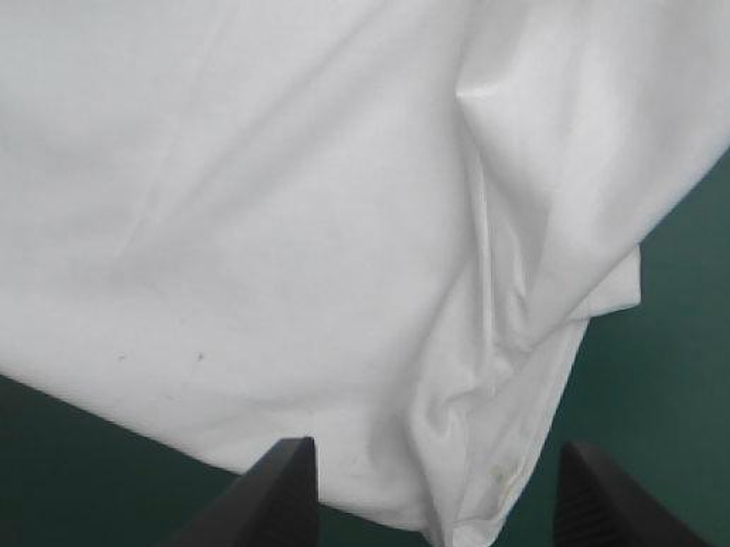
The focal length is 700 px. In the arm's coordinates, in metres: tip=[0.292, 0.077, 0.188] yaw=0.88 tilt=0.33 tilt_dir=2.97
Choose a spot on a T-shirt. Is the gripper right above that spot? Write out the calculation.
T-shirt: pixel (488, 481)
Where the gripper would land: (482, 389)
Offset right in the picture ~ 0.002 m
Offset up in the picture ~ -0.032 m
Picture right, in the arm's axes = (cos(yaw), sin(yaw)) = (cos(0.88), sin(0.88)) = (0.637, 0.771)
Picture up, in the arm's axes = (-sin(yaw), cos(yaw)) = (-0.771, 0.637)
Move = offset right * picture right + offset up * picture up = 0.002 * (0.637, 0.771) + (-0.032) * (-0.771, 0.637) = (0.026, -0.019) m
New position = tip + move = (0.292, 0.077) + (0.026, -0.019) = (0.318, 0.058) m
Length of the move = sqrt(0.026**2 + (-0.019)**2) = 0.032 m
Lined up (within 0.02 m)? 0.032 >= 0.02, so no
